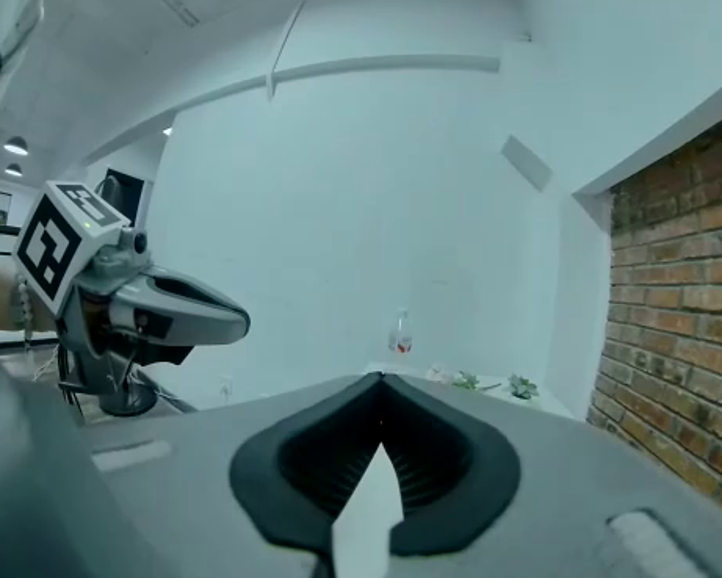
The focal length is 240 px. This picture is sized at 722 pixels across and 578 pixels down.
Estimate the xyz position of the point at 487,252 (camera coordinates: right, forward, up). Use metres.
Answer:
(0.477, 0.802, 0.129)

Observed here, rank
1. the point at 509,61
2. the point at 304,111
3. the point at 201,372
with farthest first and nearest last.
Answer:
the point at 201,372 > the point at 304,111 > the point at 509,61

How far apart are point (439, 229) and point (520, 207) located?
1.115ft

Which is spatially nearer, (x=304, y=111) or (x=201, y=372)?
(x=304, y=111)

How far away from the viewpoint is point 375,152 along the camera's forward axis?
900 millimetres

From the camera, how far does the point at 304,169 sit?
99.3 cm

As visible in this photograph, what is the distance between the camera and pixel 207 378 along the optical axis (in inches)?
49.11

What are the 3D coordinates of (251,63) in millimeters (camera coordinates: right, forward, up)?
(-729, 1021, 1371)

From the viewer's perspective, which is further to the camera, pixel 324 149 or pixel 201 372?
pixel 201 372

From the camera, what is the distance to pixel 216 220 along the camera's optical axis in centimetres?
115.4

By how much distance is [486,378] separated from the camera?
27.95 inches

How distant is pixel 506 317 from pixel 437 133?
797 millimetres

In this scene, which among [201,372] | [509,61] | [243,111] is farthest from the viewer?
[201,372]

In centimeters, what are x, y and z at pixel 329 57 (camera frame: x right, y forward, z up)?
(-19.1, 87.2, 117.4)

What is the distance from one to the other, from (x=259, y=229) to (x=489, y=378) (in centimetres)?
115.1

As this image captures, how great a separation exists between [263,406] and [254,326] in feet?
3.772

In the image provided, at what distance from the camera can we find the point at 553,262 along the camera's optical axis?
0.631 meters

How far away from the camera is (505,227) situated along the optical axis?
777 millimetres

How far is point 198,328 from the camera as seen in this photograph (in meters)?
0.153

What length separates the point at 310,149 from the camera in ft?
3.216

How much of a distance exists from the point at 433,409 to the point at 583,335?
0.867m

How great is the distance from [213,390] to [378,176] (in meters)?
1.455
